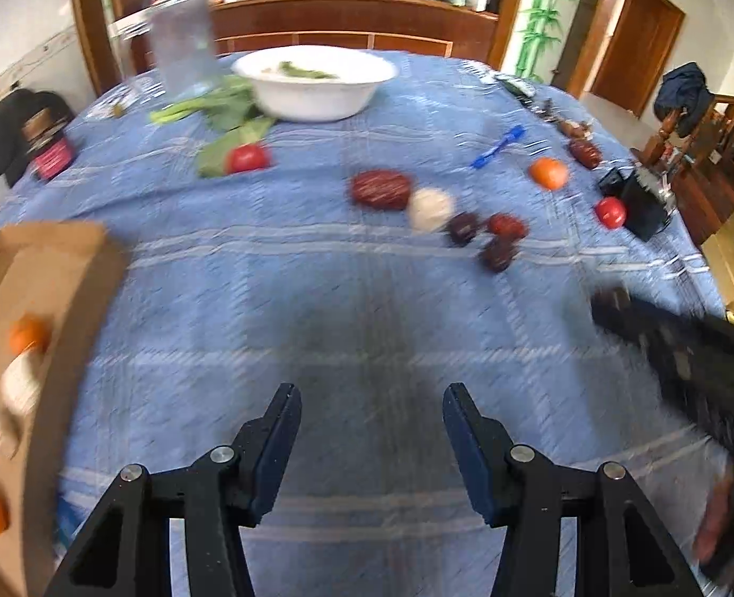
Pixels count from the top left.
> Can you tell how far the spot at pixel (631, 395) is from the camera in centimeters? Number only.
15.2
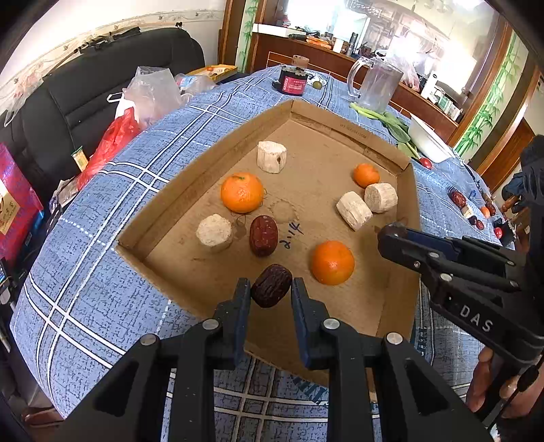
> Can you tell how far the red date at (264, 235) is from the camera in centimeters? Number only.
15.2
